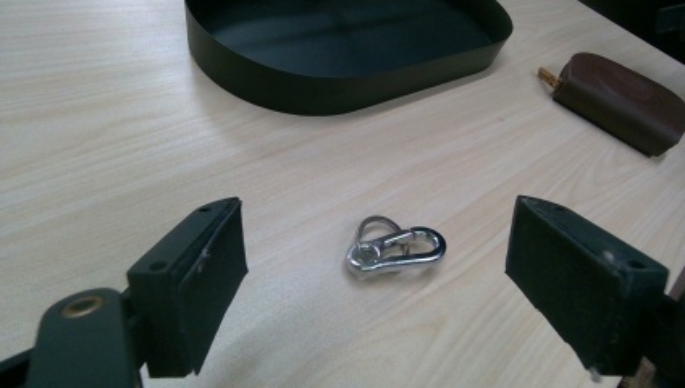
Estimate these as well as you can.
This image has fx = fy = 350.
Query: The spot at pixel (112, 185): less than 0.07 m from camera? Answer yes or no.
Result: No
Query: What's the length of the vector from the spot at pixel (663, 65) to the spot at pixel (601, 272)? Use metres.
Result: Somewhere around 0.546 m.
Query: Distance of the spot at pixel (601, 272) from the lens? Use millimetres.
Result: The camera is 65 mm from the spot at pixel (601, 272).
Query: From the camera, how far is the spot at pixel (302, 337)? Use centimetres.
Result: 14.2 cm from the camera.
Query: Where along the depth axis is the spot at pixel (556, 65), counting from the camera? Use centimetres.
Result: 36.1 cm from the camera.
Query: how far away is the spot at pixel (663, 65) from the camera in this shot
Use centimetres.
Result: 44.0 cm from the camera.
